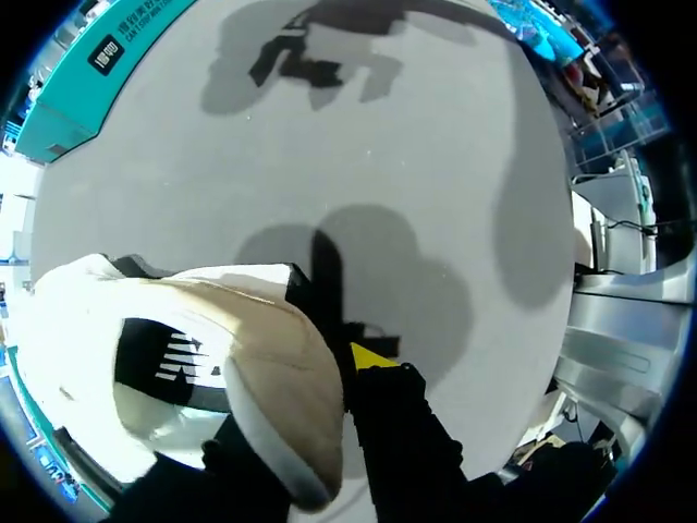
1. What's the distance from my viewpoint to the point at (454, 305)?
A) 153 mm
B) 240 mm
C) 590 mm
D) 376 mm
A
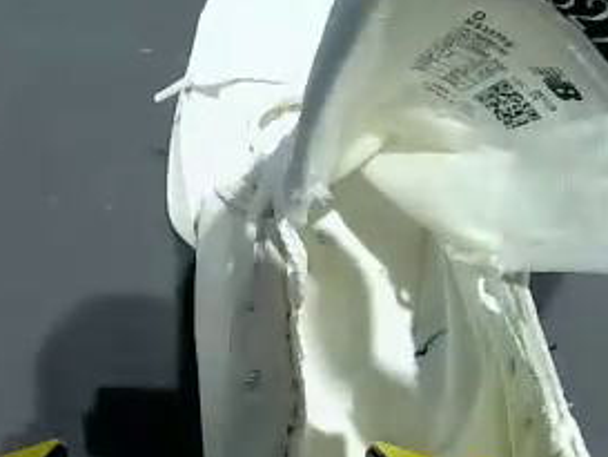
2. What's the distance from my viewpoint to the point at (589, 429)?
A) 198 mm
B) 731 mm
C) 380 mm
A
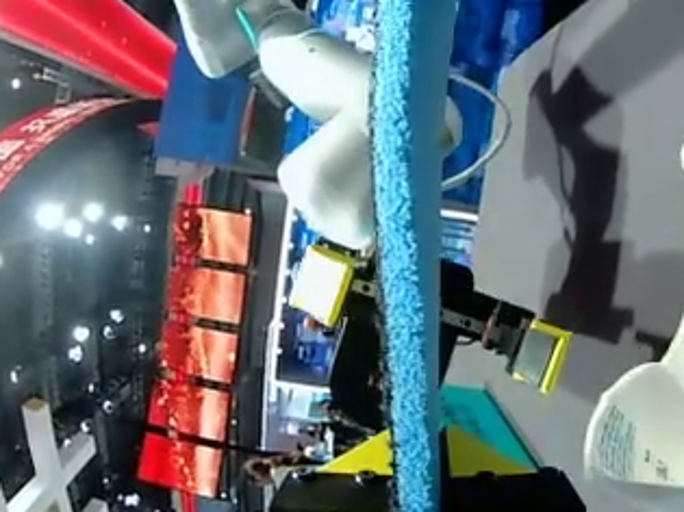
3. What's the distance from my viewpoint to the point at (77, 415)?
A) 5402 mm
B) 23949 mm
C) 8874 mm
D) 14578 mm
A
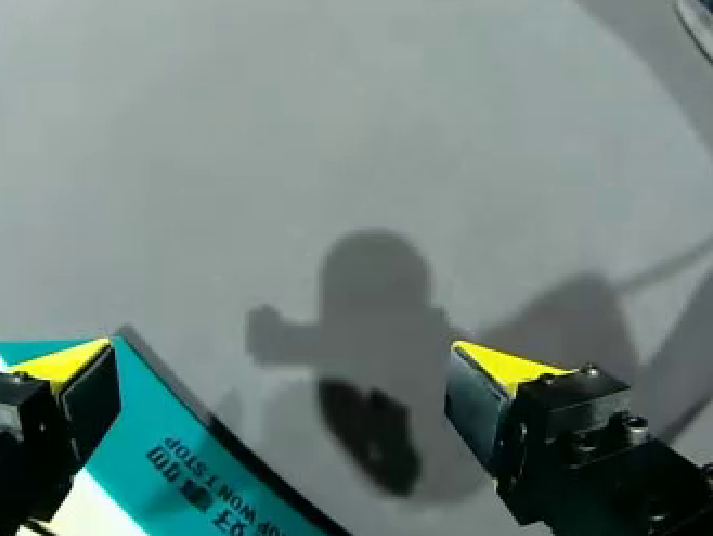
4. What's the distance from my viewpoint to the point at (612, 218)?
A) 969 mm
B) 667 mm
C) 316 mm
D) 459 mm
C
